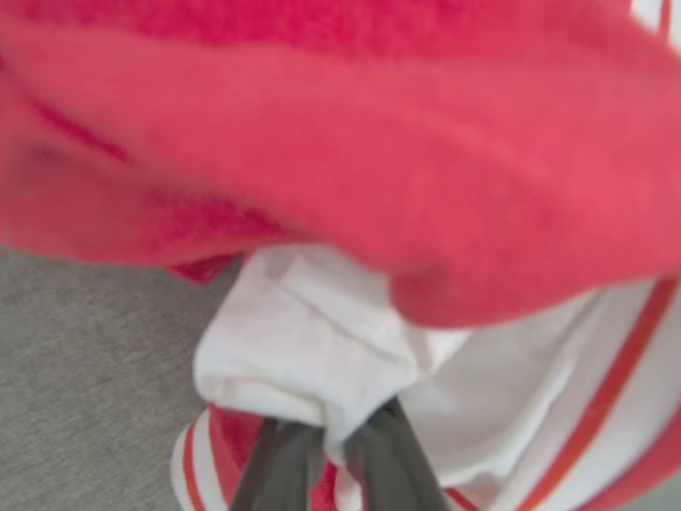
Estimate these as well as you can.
Tell me the distance from the viewpoint to pixel (123, 345).
0.111 m
Measure the straight-line distance from pixel (123, 345) to pixel (189, 459).
0.034 m
Where along the depth axis is pixel (189, 459), counting from the camera?
0.117 m
Distance of pixel (173, 383) relative to pixel (46, 354)?
0.030 m
Pixel (143, 416) is how far from the camera?
0.113 m
What's the distance to pixel (135, 503) from the camera position?
0.115 m
